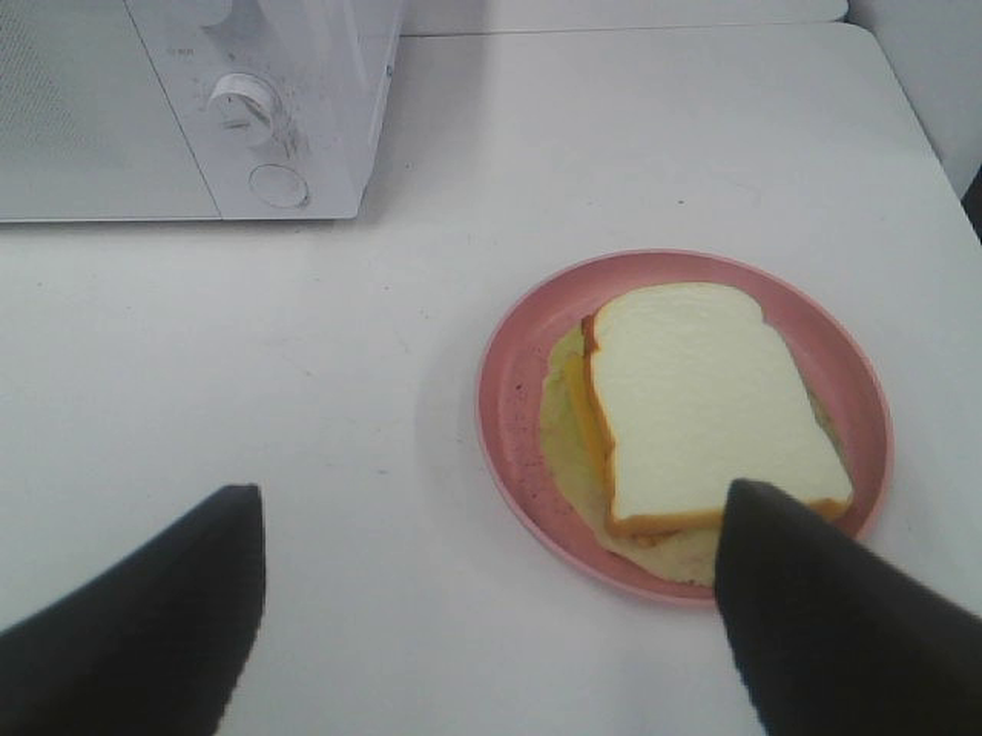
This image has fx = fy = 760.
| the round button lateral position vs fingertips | left by 12.7 cm |
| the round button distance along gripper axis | 39.3 cm |
